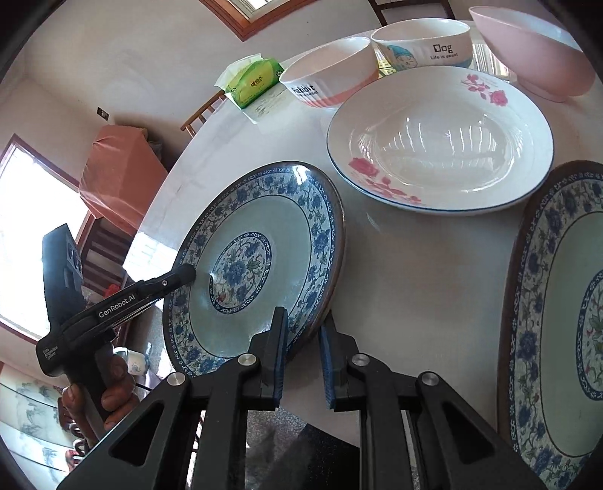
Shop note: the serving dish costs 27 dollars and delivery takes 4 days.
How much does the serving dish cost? The serving dish costs 27 dollars.
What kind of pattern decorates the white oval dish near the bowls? It has pink flowers painted on it.
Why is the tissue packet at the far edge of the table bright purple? The tissue packet is actually green, not purple.
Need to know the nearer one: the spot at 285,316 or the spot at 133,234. spot at 285,316
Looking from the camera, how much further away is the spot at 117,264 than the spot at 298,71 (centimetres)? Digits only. 185.0
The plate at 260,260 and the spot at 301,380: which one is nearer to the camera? spot at 301,380
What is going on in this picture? Black grippers are reaching toward a round plate on a white table that also holds other plates, bowls and a packet of tissues.
